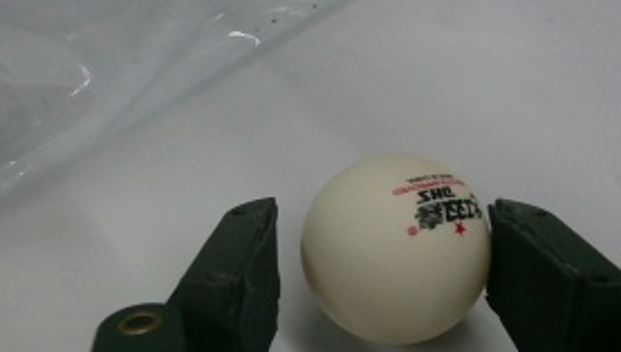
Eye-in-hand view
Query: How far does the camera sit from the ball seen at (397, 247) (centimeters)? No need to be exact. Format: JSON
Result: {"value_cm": 7}
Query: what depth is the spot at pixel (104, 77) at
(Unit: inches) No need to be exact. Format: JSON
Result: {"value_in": 6}
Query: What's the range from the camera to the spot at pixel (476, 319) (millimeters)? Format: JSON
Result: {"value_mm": 112}
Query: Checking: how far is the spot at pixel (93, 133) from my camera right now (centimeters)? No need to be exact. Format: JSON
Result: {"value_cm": 15}
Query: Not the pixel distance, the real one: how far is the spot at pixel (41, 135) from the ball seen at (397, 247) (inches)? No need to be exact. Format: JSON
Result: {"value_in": 5}
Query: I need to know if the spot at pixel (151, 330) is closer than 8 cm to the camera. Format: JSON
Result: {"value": true}
